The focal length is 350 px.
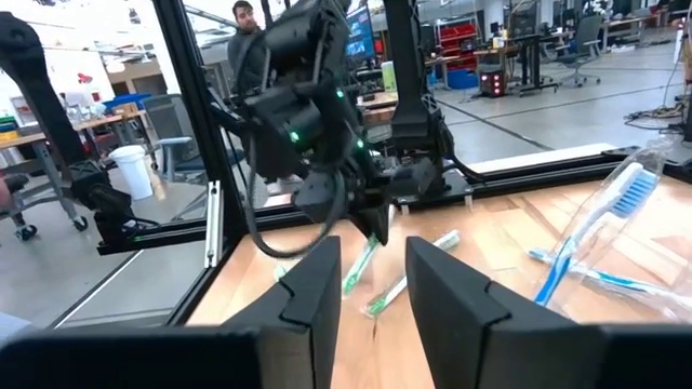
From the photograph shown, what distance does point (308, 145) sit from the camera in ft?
1.079

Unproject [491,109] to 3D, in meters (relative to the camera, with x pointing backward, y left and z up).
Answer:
(-5.057, -2.123, 1.192)

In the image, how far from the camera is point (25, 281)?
2637mm

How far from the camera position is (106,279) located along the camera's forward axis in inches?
96.25

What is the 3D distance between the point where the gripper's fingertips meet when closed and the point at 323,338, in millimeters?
44

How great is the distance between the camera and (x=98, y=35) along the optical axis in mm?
4143

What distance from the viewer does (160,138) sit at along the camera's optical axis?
9.475 ft

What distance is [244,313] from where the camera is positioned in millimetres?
63

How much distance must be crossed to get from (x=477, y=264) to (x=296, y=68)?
1.013 ft

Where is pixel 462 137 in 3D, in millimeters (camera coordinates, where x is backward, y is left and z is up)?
(-4062, -1364, 630)

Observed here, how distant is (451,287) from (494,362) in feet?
0.059

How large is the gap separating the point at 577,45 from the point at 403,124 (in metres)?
6.182

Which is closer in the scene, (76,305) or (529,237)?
(529,237)

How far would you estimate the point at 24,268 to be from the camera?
289.1cm

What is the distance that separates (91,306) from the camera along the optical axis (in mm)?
2142

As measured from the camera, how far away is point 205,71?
566 millimetres

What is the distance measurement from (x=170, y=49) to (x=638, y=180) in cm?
59.5

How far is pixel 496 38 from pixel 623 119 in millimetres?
2380

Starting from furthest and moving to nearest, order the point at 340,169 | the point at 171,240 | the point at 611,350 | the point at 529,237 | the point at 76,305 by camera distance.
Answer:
the point at 76,305
the point at 171,240
the point at 529,237
the point at 340,169
the point at 611,350

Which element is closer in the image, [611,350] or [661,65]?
[611,350]

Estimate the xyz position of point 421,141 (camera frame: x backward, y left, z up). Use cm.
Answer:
(-56.2, -12.3, 8.2)

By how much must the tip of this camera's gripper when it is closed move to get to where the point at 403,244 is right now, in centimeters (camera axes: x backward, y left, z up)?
(-39.5, -7.5, -5.7)

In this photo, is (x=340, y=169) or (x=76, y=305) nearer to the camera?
(x=340, y=169)

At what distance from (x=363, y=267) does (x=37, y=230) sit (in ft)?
15.215

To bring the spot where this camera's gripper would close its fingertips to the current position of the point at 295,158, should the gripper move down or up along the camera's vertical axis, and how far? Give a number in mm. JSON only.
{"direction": "up", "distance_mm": 49}

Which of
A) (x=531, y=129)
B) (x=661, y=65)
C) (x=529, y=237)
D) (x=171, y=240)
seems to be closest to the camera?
(x=529, y=237)

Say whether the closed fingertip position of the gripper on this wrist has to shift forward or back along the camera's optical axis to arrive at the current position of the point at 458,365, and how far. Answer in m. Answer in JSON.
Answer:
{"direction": "back", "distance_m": 0.039}
